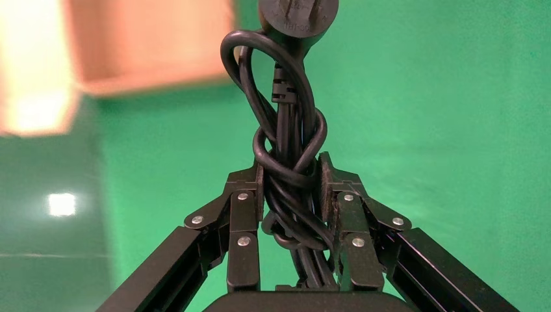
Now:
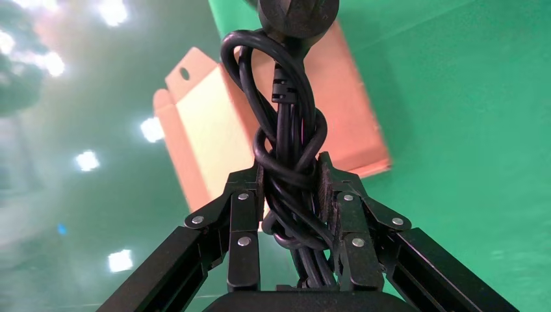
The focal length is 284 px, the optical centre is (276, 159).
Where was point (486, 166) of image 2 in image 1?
[339, 102]
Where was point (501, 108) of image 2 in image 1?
[366, 39]
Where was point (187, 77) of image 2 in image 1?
out of view
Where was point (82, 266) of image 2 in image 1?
out of view
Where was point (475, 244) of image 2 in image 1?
hidden
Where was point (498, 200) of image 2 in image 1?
[340, 144]
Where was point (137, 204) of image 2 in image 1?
out of view
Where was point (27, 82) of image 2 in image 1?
out of view
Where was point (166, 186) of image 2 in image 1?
out of view
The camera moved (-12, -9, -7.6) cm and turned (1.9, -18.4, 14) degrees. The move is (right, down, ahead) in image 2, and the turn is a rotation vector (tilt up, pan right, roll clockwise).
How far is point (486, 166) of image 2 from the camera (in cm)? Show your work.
Same point in image 1: (339, 102)
Lens distortion: small
Without the rotation = (339, 102) rotated by (-1.9, 18.4, -14) degrees = (426, 78)
Shift in y = 78 − 166 = -88 px
Pixels from centre = 78 − 159 = -81 px
Depth = (focal length × move down − pixels from centre × move ahead) ÷ shift = (284 × (-9) − (-81) × (-7.6)) ÷ (-88) = (-2556 − 615.6) ÷ (-88) = -3171.6 ÷ (-88) = 36.0 cm
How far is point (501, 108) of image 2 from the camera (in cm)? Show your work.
Same point in image 1: (366, 39)
Lens distortion: small
Without the rotation = (366, 39) rotated by (-1.9, 18.4, -14) degrees = (440, 0)
Shift in y = 0 − 108 = -108 px
Pixels from centre = 0 − 159 = -159 px
Depth = (focal length × move down − pixels from centre × move ahead) ÷ shift = (284 × (-9) − (-159) × (-7.6)) ÷ (-108) = (-2556 − 1208.4) ÷ (-108) = -3764.4 ÷ (-108) = 34.9 cm
